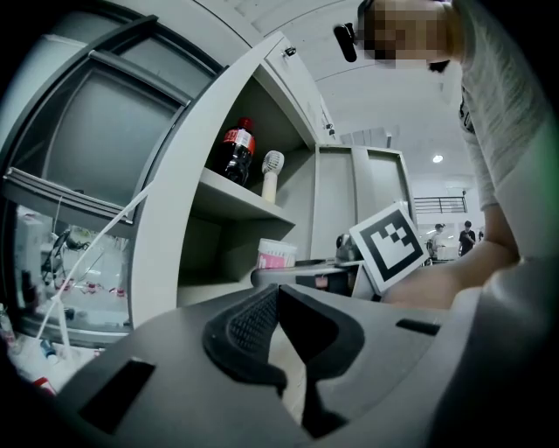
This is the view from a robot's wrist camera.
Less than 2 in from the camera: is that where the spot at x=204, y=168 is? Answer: Nope
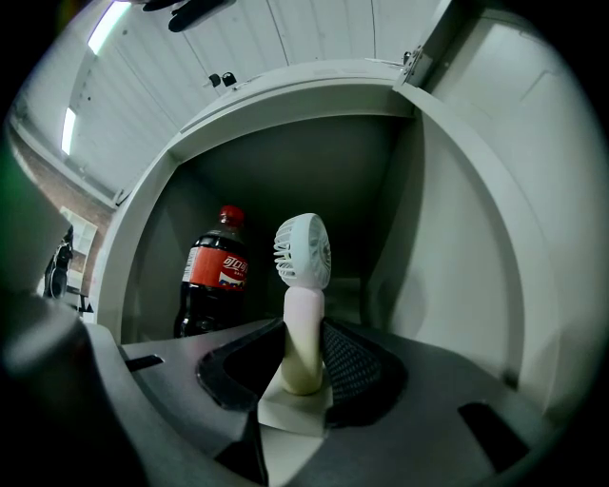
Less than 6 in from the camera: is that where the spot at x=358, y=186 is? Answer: Nope
